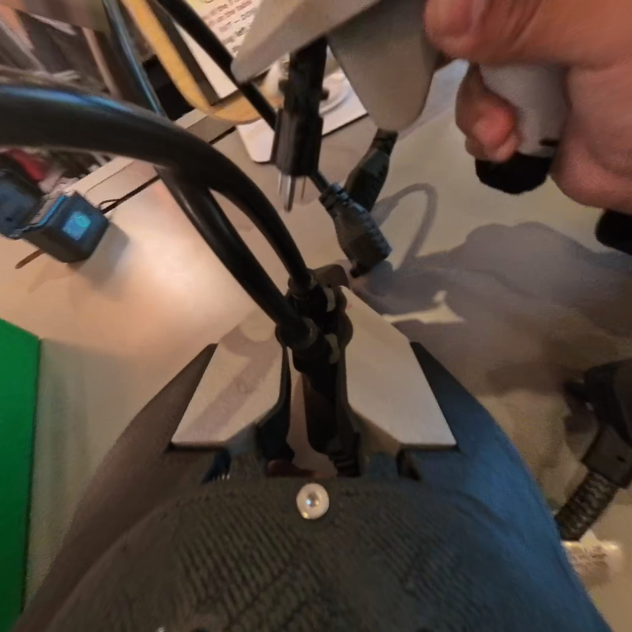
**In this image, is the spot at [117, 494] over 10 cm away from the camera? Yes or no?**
no

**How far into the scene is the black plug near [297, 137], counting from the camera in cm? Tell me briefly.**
11.4 cm, roughly.

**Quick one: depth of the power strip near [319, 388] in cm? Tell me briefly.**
About 12.7 cm from the camera.

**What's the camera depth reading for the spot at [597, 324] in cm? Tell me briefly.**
It's 14.7 cm away.

